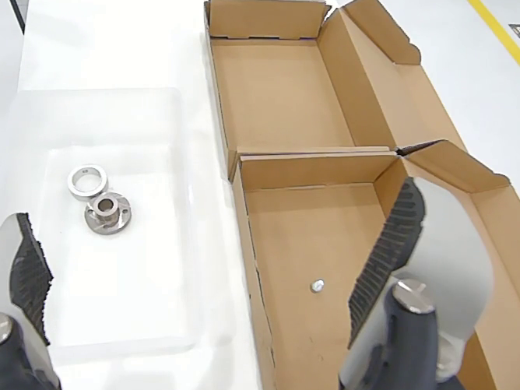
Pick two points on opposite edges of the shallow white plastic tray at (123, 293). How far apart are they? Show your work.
Physical size ≈ 30.5 cm
Opposite edges: (77, 90), (103, 356)
Size in pixels = √((103 - 77)² + (356 - 90)²) = 267 px
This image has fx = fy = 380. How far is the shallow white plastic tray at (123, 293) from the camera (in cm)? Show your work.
Distance from the camera = focal length × physical size / size in pixels = 380 × 30.5 / 267 = 43.4 cm
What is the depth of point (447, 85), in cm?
176.0
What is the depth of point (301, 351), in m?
0.41
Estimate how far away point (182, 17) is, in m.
0.69
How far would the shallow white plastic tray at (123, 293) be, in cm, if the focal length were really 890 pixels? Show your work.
Distance from the camera = focal length × physical size / size in pixels = 890 × 30.5 / 267 = 101.7 cm
